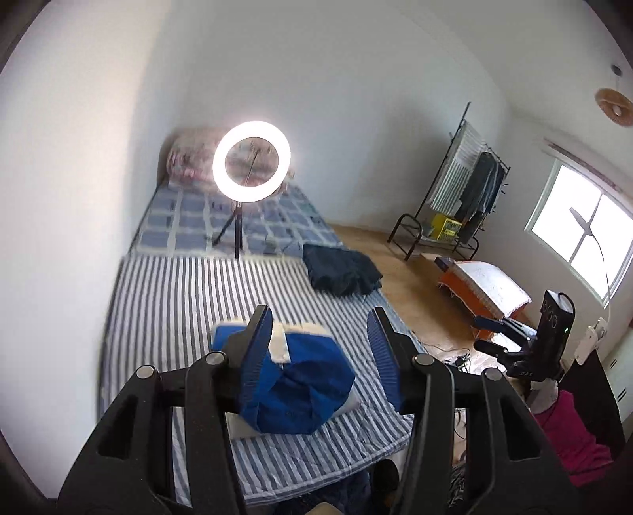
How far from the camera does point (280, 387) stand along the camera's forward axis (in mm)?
451

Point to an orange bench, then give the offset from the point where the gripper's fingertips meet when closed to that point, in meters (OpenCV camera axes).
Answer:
(478, 285), offset (1.383, 0.258, 1.599)

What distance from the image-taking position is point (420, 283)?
203.8 centimetres

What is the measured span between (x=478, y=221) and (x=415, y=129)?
1.421m

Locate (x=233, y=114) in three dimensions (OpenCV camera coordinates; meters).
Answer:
(-0.597, -0.988, 1.489)

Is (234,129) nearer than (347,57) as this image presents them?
Yes

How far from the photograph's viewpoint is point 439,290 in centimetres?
207.8

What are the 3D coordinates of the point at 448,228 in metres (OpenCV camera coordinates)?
(1.570, -0.269, 2.577)

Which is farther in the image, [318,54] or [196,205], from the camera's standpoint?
[318,54]

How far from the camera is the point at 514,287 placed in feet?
7.144

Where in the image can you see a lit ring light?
[251,162]

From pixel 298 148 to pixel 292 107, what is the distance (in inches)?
13.94

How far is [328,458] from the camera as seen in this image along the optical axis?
1.229 ft

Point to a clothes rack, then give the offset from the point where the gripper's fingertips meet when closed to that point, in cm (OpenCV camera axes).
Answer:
[462,190], offset (167.8, -73.4, 223.0)

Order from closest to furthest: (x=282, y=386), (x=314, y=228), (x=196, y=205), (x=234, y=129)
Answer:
(x=282, y=386), (x=234, y=129), (x=196, y=205), (x=314, y=228)

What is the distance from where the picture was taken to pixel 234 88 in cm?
136.7

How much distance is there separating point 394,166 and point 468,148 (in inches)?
33.65

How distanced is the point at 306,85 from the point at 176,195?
1249 millimetres

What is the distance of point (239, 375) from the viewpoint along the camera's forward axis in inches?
2.93

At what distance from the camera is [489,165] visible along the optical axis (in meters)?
2.087
